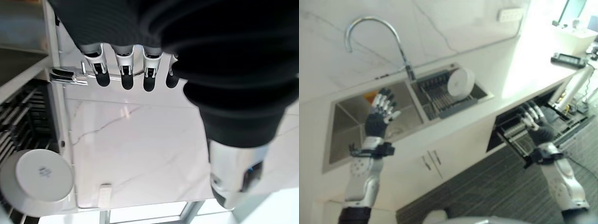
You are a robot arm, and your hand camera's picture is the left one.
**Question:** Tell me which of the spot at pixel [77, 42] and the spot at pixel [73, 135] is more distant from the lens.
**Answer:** the spot at pixel [73, 135]

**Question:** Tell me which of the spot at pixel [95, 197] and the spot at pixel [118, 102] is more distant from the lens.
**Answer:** the spot at pixel [95, 197]

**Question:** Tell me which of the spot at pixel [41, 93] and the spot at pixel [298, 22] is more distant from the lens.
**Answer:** the spot at pixel [41, 93]

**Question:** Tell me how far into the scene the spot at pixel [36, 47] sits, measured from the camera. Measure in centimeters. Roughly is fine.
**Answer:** 41 cm

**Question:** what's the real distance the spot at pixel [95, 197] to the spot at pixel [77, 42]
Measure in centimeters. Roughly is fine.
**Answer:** 109 cm

